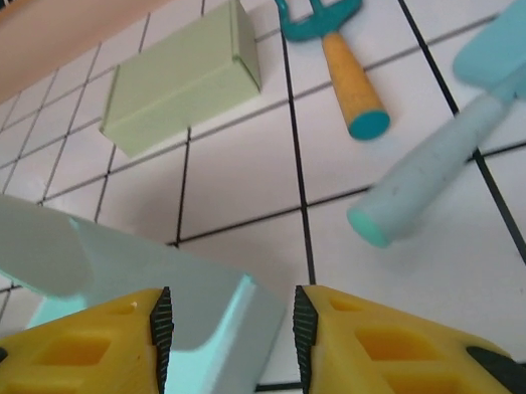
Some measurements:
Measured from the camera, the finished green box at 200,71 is 33 cm away.
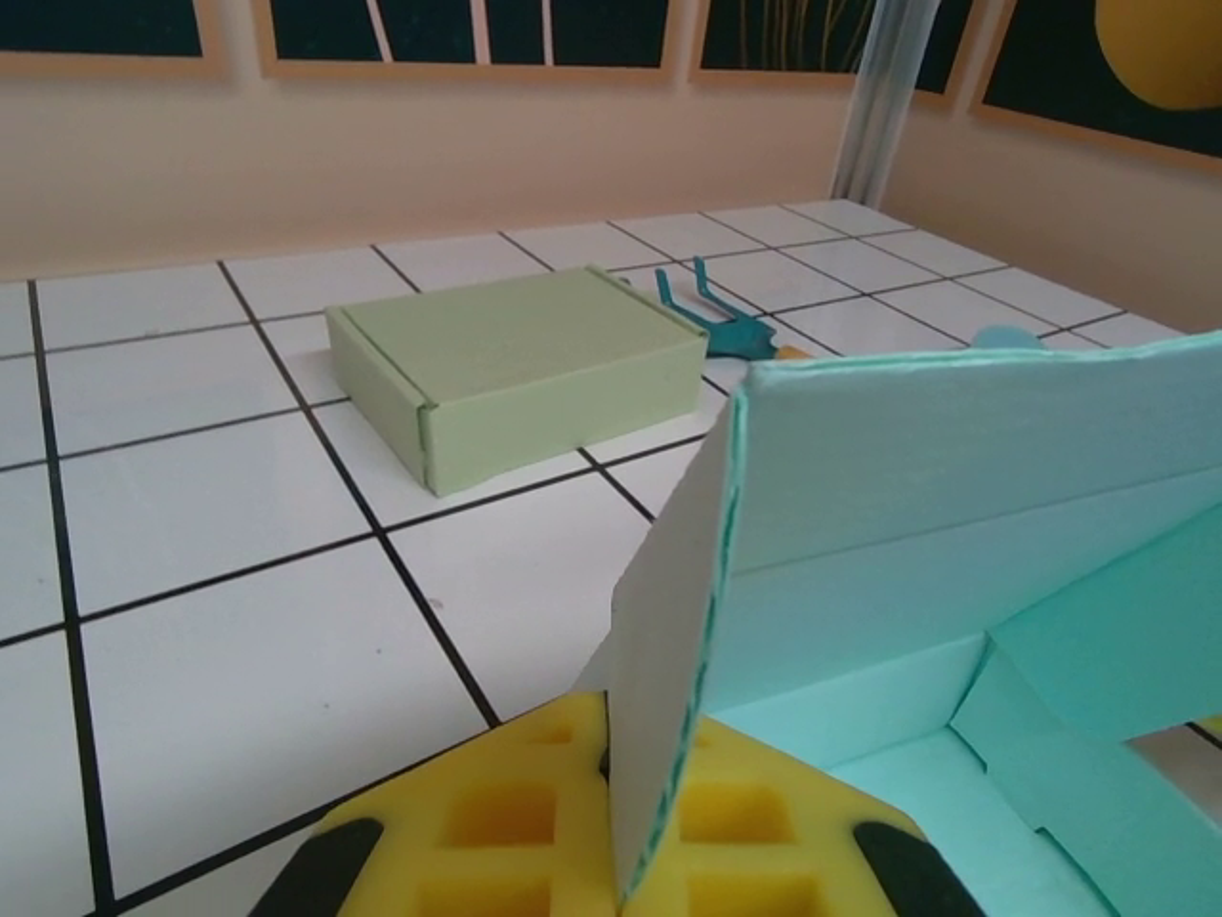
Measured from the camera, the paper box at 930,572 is 12 cm away.
